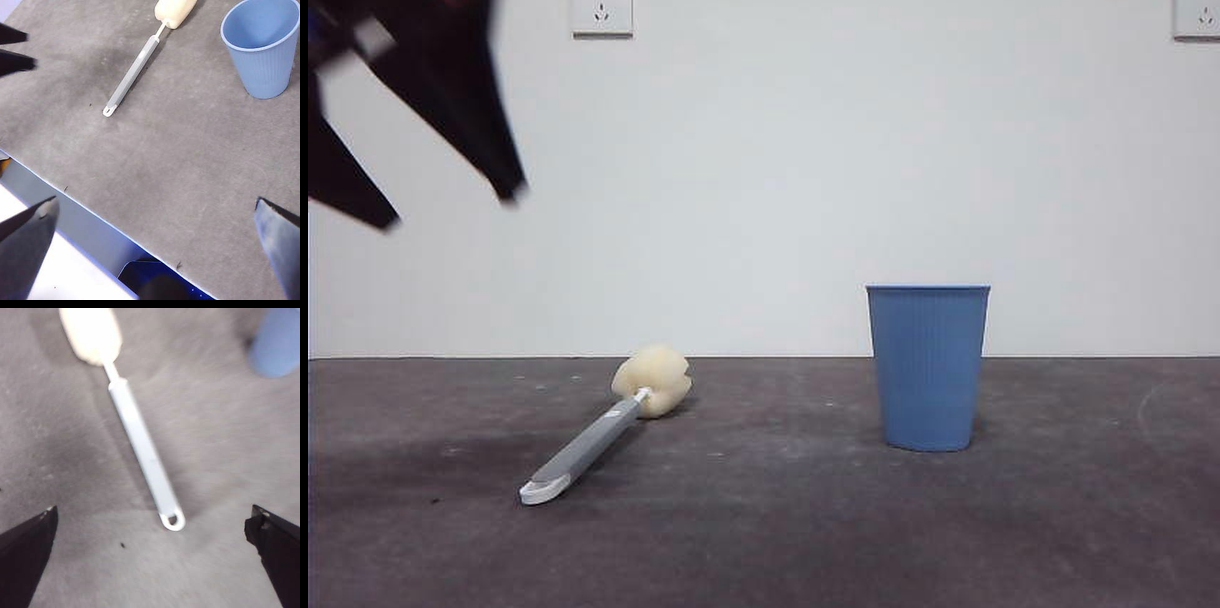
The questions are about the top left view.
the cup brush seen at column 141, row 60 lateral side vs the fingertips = left
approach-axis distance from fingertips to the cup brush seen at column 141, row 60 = 39.7 centimetres
